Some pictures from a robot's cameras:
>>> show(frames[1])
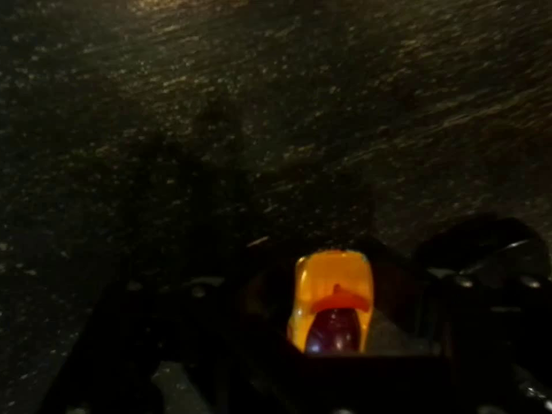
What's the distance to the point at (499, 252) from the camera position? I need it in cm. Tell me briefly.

About 19.2 cm.

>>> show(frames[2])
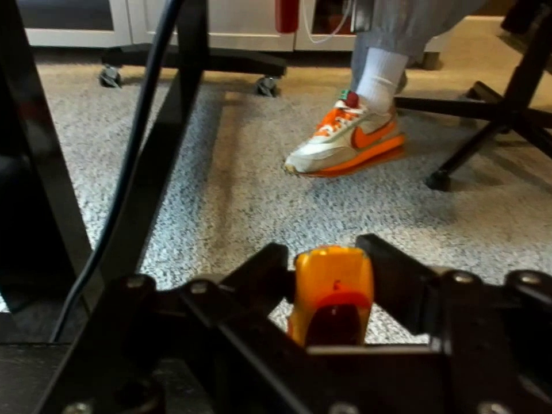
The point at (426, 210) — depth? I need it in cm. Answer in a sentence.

It's 105.3 cm away.

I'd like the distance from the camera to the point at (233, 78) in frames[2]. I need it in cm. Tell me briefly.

About 161.3 cm from the camera.

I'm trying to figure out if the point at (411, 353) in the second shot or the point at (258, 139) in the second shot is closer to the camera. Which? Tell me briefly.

The point at (411, 353) in the second shot, it seems.

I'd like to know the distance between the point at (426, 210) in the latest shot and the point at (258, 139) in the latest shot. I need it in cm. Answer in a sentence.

It comes to 52.1 cm.

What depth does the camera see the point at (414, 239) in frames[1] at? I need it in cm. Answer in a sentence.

I'd say 19.9 cm.

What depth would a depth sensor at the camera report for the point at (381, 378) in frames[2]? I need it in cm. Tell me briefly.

9.1 cm from the camera.

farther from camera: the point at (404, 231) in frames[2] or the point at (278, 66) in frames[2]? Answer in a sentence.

It would be the point at (278, 66) in frames[2].

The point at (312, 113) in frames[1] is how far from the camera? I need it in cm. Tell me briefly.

Maybe 17.4 cm.

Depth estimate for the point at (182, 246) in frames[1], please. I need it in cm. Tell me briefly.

16.2 cm or so.

